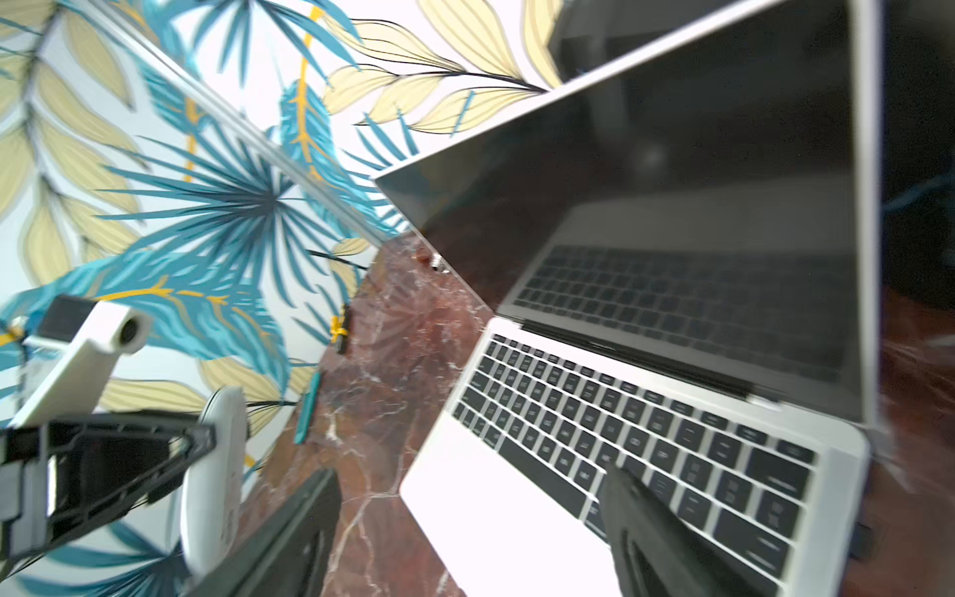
The left/right displacement of the small dark stub located at (861, 538) relative to the tool tip is 0.181 metres right.
Ignoring sideways offset, the small dark stub located at (861, 538) is ahead of the fingertips along the gripper's axis by 0.030 metres.
The up/down move of the end effector in its own frame that lines it up with the small dark stub located at (861, 538) is 0.076 metres down.
